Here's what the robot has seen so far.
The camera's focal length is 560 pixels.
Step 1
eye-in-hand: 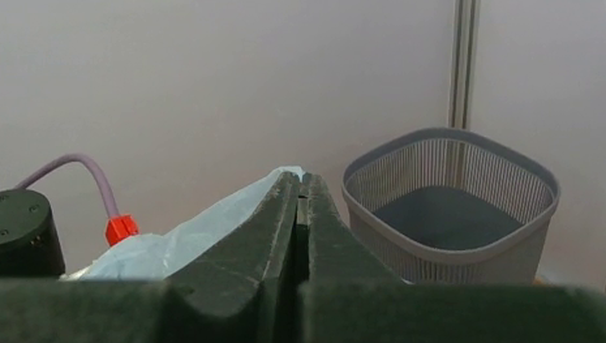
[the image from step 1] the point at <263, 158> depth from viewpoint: 91 centimetres
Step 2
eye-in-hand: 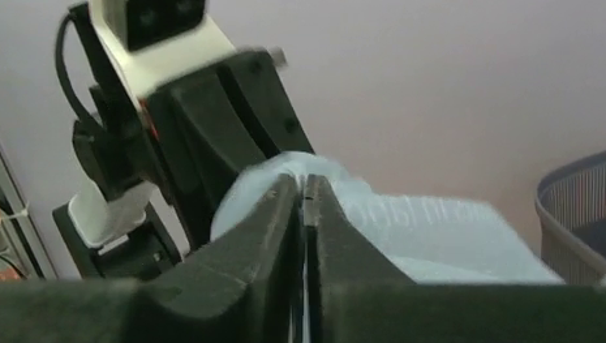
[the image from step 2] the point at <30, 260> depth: 83 centimetres
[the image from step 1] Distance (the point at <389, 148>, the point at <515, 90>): 26 centimetres
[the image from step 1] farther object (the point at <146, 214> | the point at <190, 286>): The point at <146, 214>
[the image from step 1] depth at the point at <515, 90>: 91 centimetres
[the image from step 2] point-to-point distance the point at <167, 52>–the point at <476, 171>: 71 centimetres
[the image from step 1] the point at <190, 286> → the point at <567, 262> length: 98 centimetres
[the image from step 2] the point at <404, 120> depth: 82 centimetres
